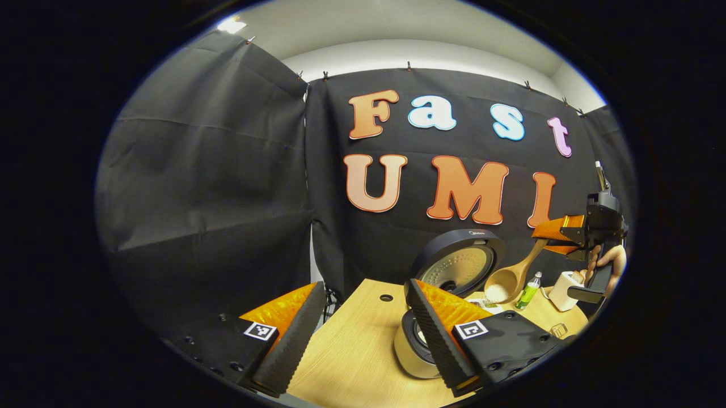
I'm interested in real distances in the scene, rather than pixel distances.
Distance (the spot at pixel (452, 192), the spot at pixel (465, 145)): 27.0 cm
Distance (the spot at pixel (264, 92), the spot at pixel (312, 320)): 98.2 cm
Distance (the spot at pixel (488, 279), the spot at pixel (400, 129)): 80.0 cm
the spot at pixel (312, 320) camera distance: 10.0 cm
